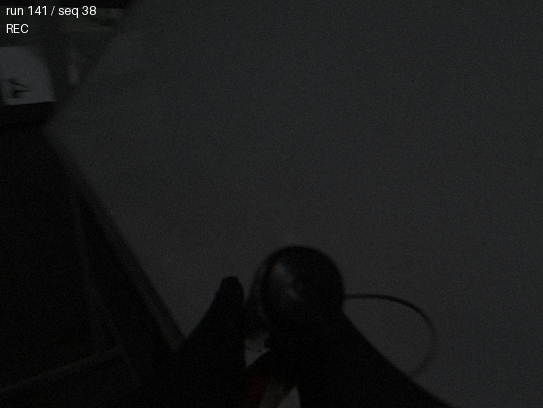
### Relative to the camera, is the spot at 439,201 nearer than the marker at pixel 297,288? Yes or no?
No.

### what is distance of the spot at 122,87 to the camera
About 71.0 centimetres.

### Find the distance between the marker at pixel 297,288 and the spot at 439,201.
About 29.7 centimetres.

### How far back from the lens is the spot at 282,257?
About 7.7 centimetres.

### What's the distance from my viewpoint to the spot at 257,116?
About 49.6 centimetres.

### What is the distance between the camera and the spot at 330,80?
About 44.8 centimetres.

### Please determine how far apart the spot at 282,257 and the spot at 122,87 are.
About 71.1 centimetres.

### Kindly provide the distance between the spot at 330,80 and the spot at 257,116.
About 9.9 centimetres.

